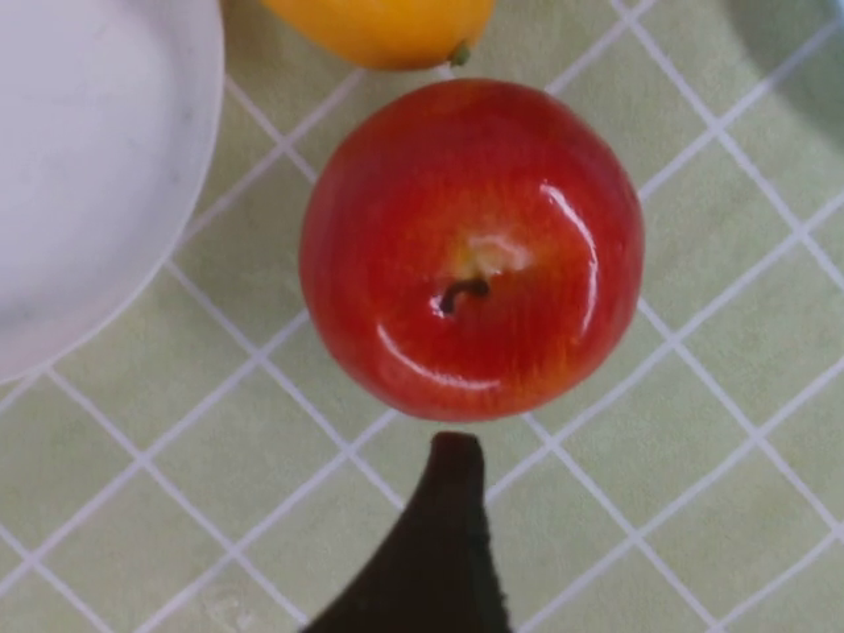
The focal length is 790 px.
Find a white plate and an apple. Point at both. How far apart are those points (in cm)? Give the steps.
White plate: at (112, 82), depth ~ 22.9 cm
Apple: at (472, 244), depth ~ 17.2 cm
Difference across the image ~ 11.2 cm
Depth difference = 22.9 - 17.2 = 5.7 cm
Straight-line distance = sqrt(difference across the image**2 + depth difference**2) = sqrt(11.2**2 + 5.7**2) = 12.6 cm
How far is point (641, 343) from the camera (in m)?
0.24
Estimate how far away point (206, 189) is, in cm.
23.5
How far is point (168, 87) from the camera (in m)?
0.23
